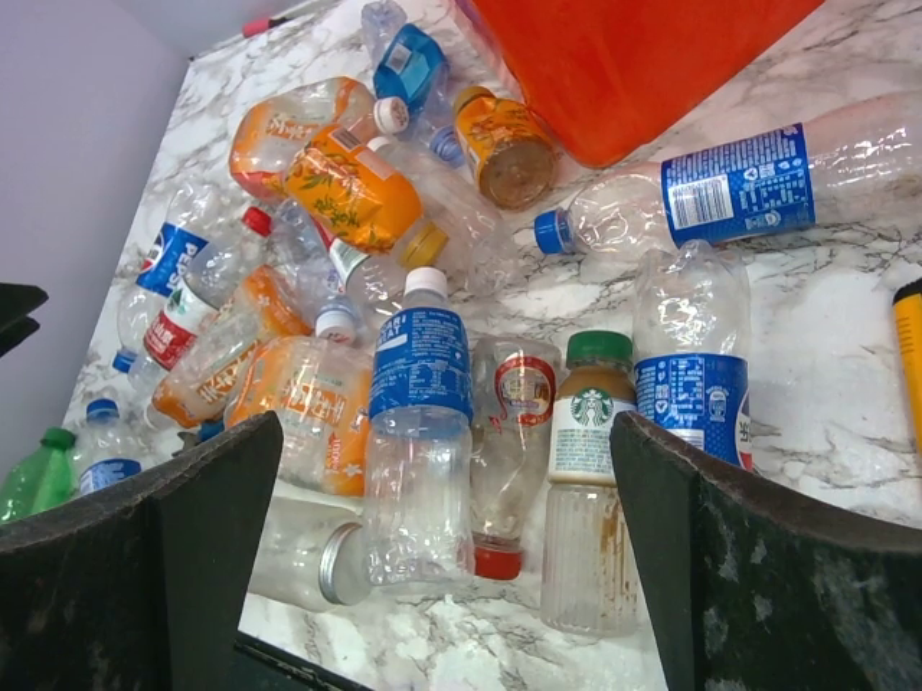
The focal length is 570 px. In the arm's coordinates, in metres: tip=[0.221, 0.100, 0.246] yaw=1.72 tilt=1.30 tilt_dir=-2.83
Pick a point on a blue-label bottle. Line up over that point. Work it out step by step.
Blue-label bottle: pixel (418, 432)
Spot straight below the gripper: (653, 508)
Offset right in the picture ≈ -0.114 m
Offset up in the picture ≈ 0.044 m
Picture right, in the arm's axes = (cos(yaw), sin(yaw)) = (cos(1.72), sin(1.72)) = (-0.149, 0.989)
Picture up, in the arm's axes = (-sin(yaw), cos(yaw)) = (-0.989, -0.149)
Move = offset right × picture right + offset up × picture up = -0.114 × (-0.149, 0.989) + 0.044 × (-0.989, -0.149) = (-0.027, -0.119) m
New position = tip + move = (0.221, 0.100) + (-0.027, -0.119) = (0.194, -0.019) m
Distance to move = √((-0.027)² + (-0.119)²) = 0.122 m
Lined up before moving (within 0.02 m)? 0.122 ≥ 0.02, so no
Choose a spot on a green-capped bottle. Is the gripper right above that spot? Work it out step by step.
Green-capped bottle: pixel (588, 475)
Spot straight below the gripper: (653, 508)
Offset right in the picture ≈ -0.022 m
Offset up in the picture ≈ 0.014 m
Picture right, in the arm's axes = (cos(yaw), sin(yaw)) = (cos(1.72), sin(1.72)) = (-0.149, 0.989)
Picture up, in the arm's axes = (-sin(yaw), cos(yaw)) = (-0.989, -0.149)
Move = offset right × picture right + offset up × picture up = -0.022 × (-0.149, 0.989) + 0.014 × (-0.989, -0.149) = (-0.011, -0.024) m
New position = tip + move = (0.221, 0.100) + (-0.011, -0.024) = (0.210, 0.076) m
Distance to move = √((-0.011)² + (-0.024)²) = 0.026 m
Lined up (within 0.02 m)? 0.026 ≥ 0.02, so no
